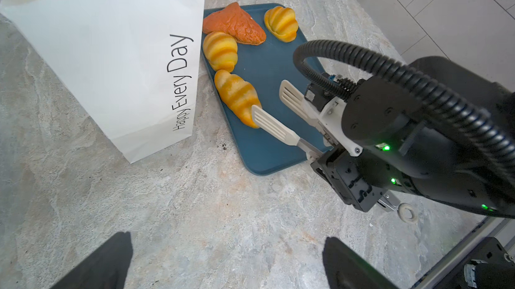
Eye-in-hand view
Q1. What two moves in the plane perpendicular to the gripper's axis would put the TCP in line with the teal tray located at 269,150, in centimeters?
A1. Right by 8.1 centimeters and down by 13.6 centimeters.

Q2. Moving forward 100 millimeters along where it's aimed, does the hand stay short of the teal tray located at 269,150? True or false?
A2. True.

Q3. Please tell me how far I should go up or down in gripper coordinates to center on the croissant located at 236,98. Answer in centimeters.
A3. Down by 4.8 centimeters.

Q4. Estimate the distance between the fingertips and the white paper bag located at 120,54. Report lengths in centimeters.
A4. 14.1 centimeters.

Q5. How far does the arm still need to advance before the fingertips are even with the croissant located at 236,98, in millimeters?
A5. 298 millimeters.

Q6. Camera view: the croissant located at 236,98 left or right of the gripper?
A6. Right.

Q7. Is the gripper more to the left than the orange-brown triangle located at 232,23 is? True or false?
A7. True.

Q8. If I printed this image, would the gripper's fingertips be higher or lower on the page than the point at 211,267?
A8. Higher.

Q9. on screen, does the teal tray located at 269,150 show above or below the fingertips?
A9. Above.

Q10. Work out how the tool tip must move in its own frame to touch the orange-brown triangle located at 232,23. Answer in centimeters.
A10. Right by 1.4 centimeters, up by 6.3 centimeters and forward by 43.2 centimeters.

